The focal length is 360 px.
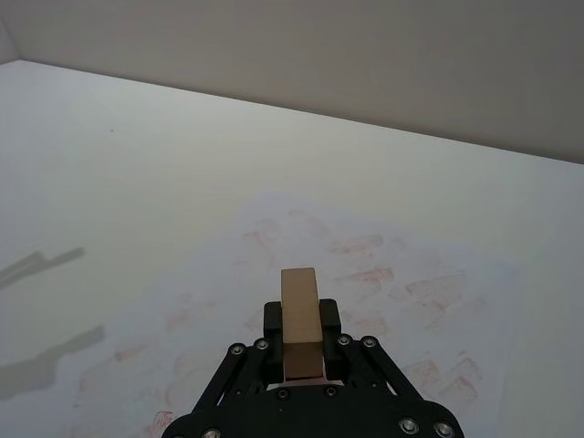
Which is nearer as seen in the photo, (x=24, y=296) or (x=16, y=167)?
(x=24, y=296)

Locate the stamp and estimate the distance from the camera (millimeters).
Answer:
(300,306), 168 millimeters

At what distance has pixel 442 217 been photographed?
0.907ft

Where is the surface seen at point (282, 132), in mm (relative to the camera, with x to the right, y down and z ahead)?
(-8, -95, 396)

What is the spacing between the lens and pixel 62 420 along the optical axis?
176mm

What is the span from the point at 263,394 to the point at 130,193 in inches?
10.42

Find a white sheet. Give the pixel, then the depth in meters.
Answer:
(365,237), 0.265 meters

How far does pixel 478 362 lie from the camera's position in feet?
0.620

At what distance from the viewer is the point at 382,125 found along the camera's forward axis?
40.4cm

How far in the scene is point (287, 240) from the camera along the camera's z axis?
26.9 cm

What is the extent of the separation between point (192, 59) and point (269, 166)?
241 millimetres

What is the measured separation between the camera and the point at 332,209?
0.961 feet

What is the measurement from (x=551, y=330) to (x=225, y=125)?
1.163 feet

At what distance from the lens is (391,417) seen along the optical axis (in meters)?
0.101

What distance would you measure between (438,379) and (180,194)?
0.245 meters

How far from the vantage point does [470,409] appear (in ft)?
0.562

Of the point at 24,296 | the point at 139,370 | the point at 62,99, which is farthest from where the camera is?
the point at 62,99

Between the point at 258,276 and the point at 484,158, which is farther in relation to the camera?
the point at 484,158

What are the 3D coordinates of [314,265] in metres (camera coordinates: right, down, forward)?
(0.017, 0.031, 0.248)
